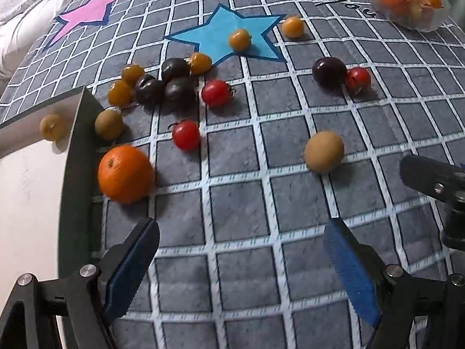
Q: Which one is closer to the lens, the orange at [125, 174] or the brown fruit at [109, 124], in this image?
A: In the comparison between the orange at [125, 174] and the brown fruit at [109, 124], the closer to the camera is the orange.
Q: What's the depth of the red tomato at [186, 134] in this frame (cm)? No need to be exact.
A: The red tomato at [186, 134] appears at a camera distance of 16 cm.
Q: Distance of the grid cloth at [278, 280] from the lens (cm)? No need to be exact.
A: From the lens, the grid cloth at [278, 280] is about 13 cm away.
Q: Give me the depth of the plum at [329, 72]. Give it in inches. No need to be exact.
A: Looking through the camera, the plum at [329, 72] is about 7 in away.
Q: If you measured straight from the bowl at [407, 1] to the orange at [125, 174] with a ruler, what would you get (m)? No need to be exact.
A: distance from the bowl at [407, 1] to the orange at [125, 174] is roughly 0.31 m
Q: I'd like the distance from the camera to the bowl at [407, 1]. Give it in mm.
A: The bowl at [407, 1] has a depth from the camera of 182 mm.
